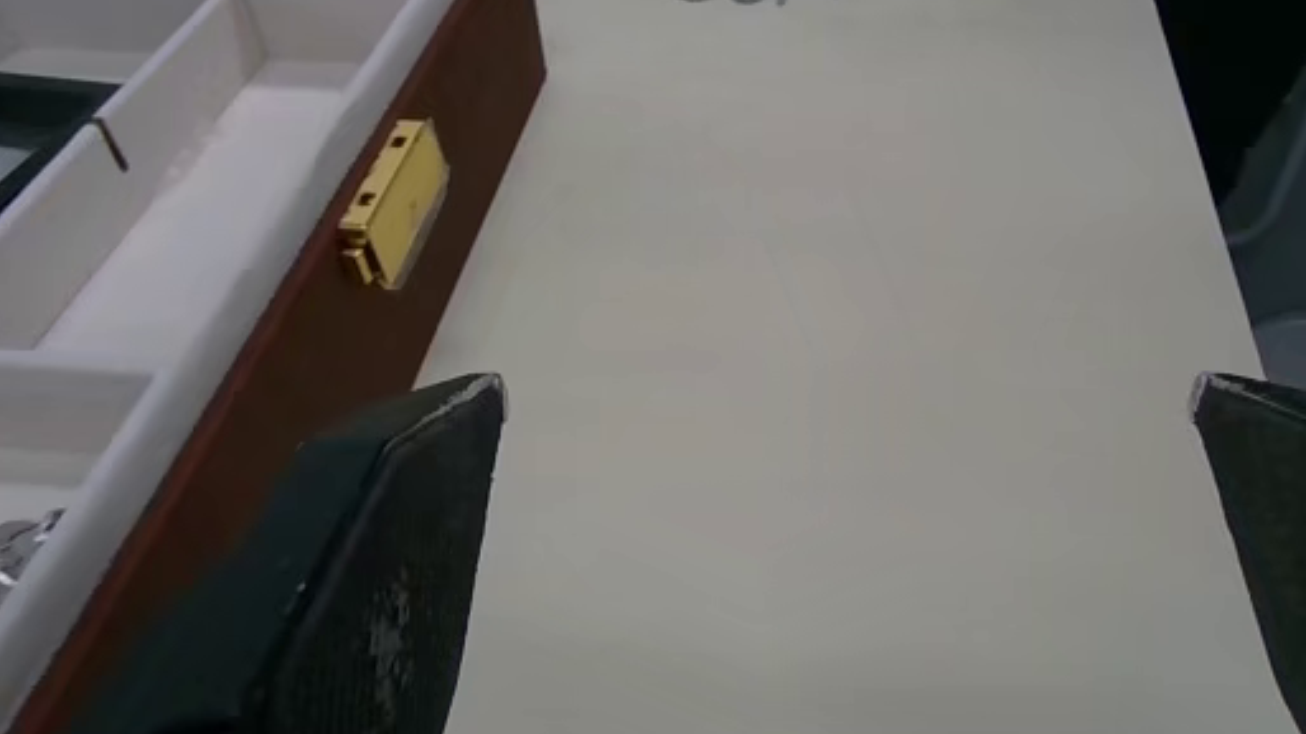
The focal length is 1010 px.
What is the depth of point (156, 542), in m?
0.14
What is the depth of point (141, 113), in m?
0.25
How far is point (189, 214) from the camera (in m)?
0.26
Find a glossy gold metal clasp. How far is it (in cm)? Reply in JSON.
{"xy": [387, 222], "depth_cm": 18.9}
